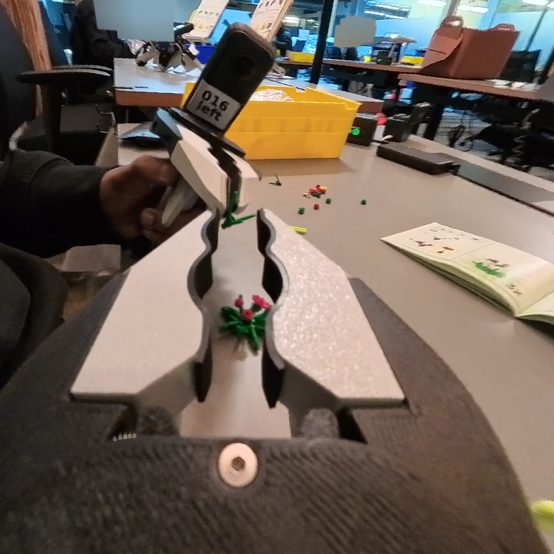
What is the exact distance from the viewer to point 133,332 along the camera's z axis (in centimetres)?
7.5

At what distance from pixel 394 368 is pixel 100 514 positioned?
0.190 ft

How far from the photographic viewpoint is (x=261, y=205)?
41.4 cm

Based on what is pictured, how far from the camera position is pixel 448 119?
191.11 inches

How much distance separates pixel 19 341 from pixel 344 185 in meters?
0.46

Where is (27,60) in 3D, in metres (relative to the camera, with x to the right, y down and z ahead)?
(-0.913, -0.793, 0.991)

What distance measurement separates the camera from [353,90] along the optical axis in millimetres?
3289

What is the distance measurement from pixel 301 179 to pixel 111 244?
310mm

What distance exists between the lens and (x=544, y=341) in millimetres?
284

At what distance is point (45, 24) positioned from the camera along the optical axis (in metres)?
1.56

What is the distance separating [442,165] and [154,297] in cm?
64.5

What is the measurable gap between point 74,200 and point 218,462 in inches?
12.09

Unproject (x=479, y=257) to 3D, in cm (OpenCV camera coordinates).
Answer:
(19.6, -2.5, 35.1)

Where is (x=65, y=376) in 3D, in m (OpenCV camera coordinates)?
(-0.044, 0.020, 0.065)

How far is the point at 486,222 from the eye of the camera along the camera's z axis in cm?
46.0

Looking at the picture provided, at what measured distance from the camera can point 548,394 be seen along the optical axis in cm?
24.3

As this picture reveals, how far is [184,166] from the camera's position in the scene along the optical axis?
17.8cm
